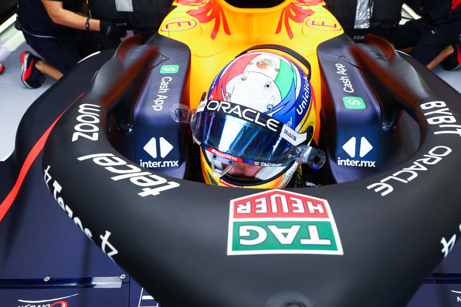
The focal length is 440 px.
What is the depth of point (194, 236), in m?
0.507
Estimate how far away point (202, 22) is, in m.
1.296
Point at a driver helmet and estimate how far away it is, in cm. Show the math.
Position in the image: (256, 123)
Opposite edges: (237, 187), (276, 51)
Size in the image = √((276 - 237)² + (187 - 51)²) = 141 px
True size ≈ 28.5 cm
Distance = focal length × true size / size in the image = 440 × 28.5 / 141 = 88.9 cm
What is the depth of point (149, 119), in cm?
108.4
